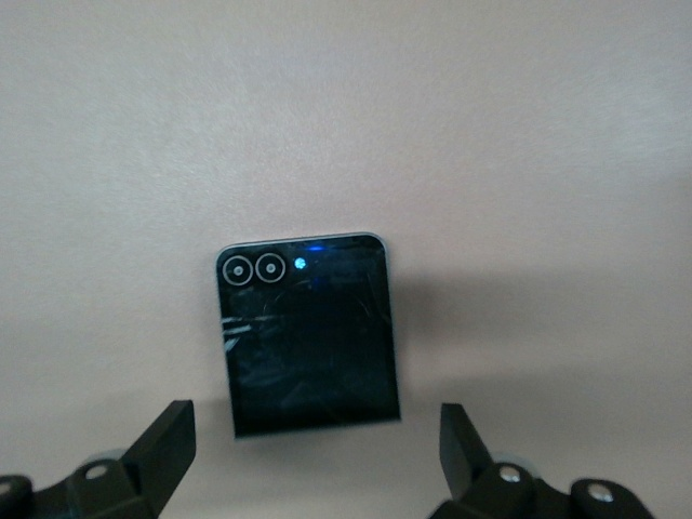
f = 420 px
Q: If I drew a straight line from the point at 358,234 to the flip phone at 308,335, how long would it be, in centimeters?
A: The distance is about 5.0 cm.
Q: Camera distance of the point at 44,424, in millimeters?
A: Depth: 190 mm.
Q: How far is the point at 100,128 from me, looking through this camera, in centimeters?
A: Roughly 18.2 cm from the viewpoint.
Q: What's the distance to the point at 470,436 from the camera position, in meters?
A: 0.123 m from the camera.
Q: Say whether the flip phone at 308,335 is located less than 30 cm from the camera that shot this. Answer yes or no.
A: yes
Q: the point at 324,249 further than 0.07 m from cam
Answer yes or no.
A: yes
